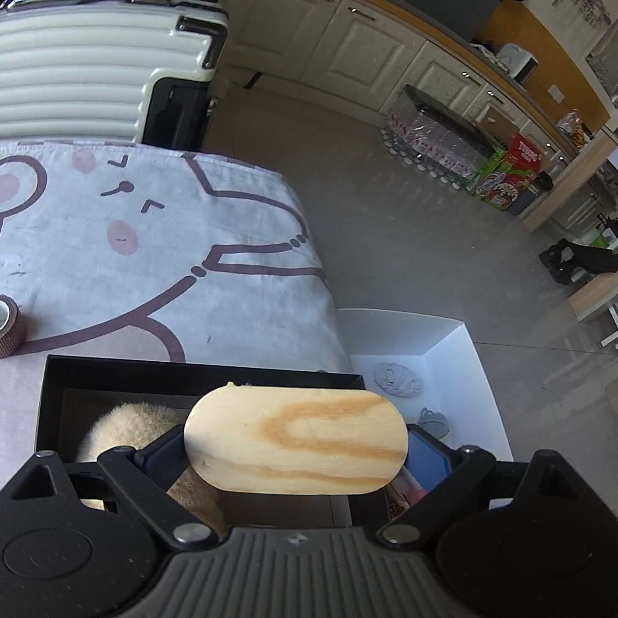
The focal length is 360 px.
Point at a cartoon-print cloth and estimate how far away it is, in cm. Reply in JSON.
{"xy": [124, 252], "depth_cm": 28.8}
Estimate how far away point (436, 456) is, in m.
0.111
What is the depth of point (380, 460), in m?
0.127
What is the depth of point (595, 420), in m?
0.895
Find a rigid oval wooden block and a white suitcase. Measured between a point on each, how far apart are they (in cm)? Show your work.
Rigid oval wooden block: at (248, 439), depth ≈ 12.6 cm
White suitcase: at (113, 72), depth ≈ 26.5 cm
Difference across the image ≈ 38.7 cm
Depth difference = 26.5 - 12.6 = 13.9 cm
Total distance = √(difference across the image² + depth difference²) = √(38.7² + 13.9²) = 41.1 cm
